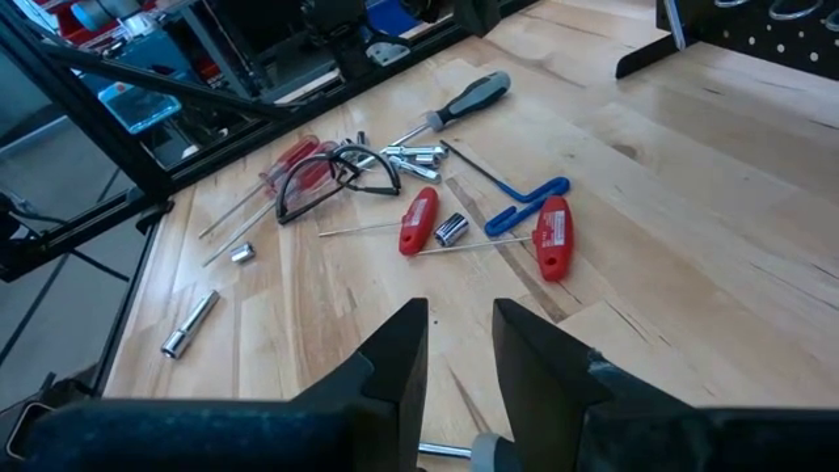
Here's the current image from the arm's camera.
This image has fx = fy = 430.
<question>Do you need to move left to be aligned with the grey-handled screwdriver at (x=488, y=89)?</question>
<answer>No</answer>
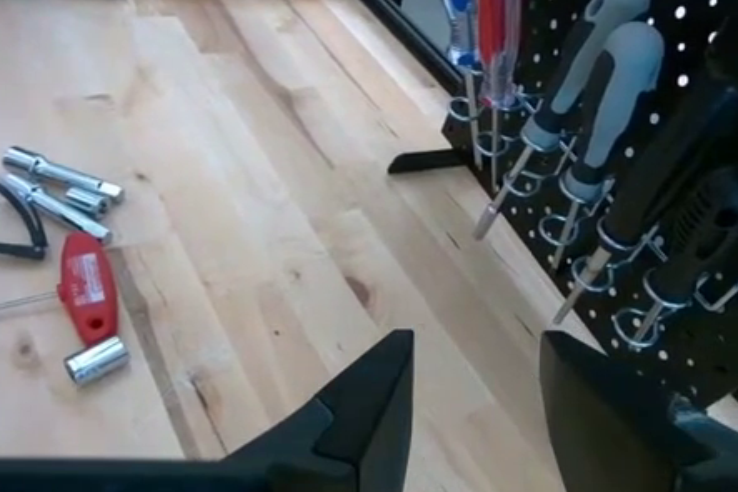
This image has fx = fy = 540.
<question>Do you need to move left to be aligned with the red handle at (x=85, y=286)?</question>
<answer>Yes</answer>
